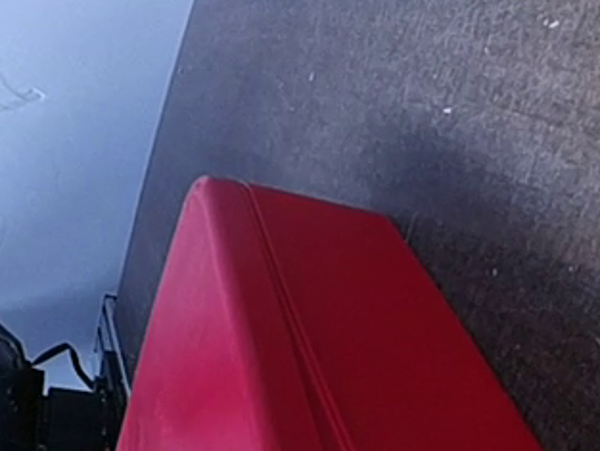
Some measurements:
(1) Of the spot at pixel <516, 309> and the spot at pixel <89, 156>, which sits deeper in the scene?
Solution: the spot at pixel <89, 156>
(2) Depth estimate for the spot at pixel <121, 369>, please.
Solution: 59.1 centimeters
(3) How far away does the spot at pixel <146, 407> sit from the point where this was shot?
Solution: 20.9 centimeters
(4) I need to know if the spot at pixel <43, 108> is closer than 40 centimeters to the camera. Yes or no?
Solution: no
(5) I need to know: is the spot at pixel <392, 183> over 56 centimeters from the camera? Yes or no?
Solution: no
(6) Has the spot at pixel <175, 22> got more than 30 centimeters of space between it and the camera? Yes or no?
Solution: yes
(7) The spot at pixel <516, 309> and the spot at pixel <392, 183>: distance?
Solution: 8.0 centimeters
